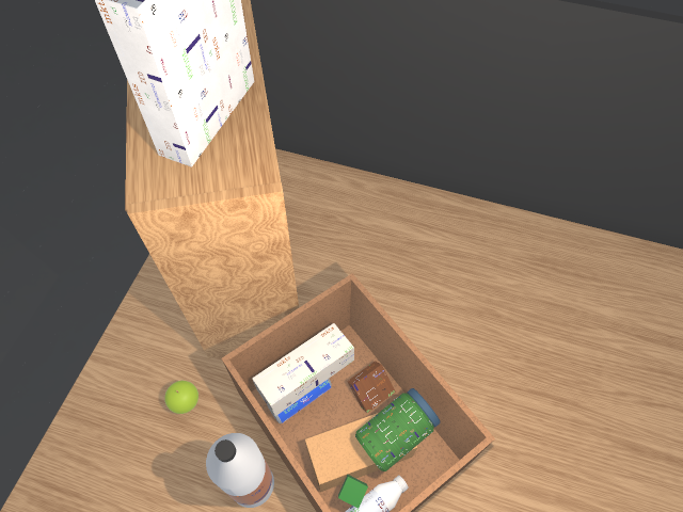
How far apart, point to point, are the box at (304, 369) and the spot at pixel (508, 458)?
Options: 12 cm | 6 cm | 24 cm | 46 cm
46 cm
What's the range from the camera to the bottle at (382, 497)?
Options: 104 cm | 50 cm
104 cm
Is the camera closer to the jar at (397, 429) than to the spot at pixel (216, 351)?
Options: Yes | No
Yes
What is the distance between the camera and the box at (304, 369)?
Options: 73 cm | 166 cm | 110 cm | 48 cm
110 cm
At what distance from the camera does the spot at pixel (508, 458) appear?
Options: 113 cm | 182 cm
113 cm
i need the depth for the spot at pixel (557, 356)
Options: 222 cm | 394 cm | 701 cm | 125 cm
125 cm
